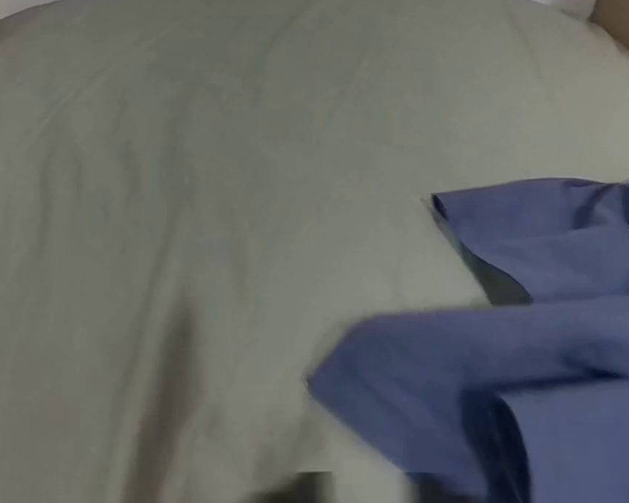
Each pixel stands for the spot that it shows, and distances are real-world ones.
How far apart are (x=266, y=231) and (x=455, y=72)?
31.1cm

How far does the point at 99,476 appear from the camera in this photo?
152mm

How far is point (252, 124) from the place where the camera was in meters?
0.328

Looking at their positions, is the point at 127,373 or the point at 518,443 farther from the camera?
the point at 127,373

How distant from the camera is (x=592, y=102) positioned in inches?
16.18

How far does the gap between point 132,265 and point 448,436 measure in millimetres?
192

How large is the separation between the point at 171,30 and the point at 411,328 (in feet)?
1.705

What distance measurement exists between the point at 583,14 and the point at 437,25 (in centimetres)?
63.4

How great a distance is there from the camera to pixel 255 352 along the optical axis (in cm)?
19.5

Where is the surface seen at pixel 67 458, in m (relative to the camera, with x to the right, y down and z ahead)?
(-0.118, 0.091, 0.156)

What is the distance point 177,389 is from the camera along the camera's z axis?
0.181 meters

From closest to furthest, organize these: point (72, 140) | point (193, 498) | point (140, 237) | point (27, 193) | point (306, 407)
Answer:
point (193, 498) → point (306, 407) → point (140, 237) → point (27, 193) → point (72, 140)

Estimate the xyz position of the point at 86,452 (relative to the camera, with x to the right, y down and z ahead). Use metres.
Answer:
(-0.108, 0.087, 0.159)

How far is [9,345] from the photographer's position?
19.5 centimetres

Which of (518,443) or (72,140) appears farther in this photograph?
(72,140)

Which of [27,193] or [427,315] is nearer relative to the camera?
[427,315]

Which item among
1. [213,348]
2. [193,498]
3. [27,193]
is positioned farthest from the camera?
[27,193]

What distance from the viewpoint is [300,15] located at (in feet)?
1.744

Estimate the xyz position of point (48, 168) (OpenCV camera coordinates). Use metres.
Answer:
(-0.220, -0.073, 0.300)

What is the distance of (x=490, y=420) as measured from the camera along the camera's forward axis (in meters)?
0.163

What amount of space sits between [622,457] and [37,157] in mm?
459

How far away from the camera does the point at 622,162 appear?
327mm

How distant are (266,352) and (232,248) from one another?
0.071 m
